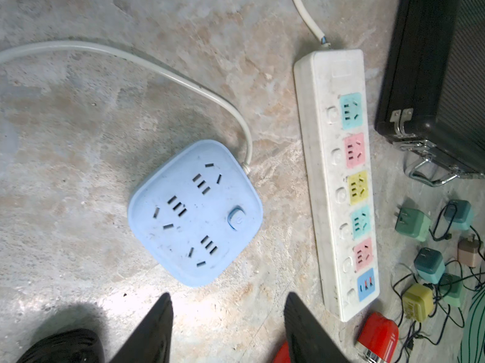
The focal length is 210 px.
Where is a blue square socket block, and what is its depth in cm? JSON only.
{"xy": [429, 264], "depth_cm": 36.2}
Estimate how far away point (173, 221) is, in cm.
15.9
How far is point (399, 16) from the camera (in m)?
0.292
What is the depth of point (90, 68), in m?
0.154
